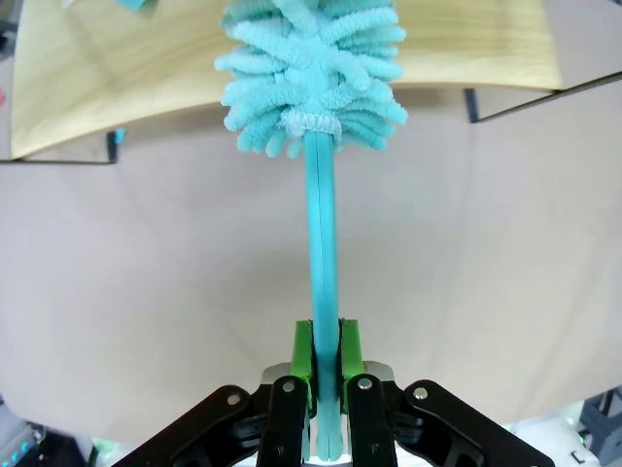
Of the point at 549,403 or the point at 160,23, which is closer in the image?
the point at 160,23

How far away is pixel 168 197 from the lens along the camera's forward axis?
1.159ft

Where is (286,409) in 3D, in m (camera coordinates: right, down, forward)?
(-0.009, 0.050, 0.095)

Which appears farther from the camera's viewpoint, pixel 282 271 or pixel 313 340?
pixel 282 271

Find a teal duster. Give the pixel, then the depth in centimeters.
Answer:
(311, 69), 11.4 centimeters

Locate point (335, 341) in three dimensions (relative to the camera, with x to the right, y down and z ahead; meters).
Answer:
(0.007, 0.038, 0.127)

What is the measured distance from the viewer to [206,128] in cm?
34.2

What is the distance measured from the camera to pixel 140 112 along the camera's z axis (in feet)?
0.605

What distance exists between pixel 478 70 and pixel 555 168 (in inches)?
9.64

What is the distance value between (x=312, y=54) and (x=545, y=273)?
38.6 centimetres

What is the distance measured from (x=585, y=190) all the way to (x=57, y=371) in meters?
0.763

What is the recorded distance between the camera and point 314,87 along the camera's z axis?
116 millimetres

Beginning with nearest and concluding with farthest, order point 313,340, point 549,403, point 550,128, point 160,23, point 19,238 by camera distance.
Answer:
point 313,340 → point 160,23 → point 550,128 → point 19,238 → point 549,403

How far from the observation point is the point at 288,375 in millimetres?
110

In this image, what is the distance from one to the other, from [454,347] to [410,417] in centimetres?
32.0

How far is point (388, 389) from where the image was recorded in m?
0.106

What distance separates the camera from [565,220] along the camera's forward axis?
13.76 inches

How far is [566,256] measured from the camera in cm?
35.6
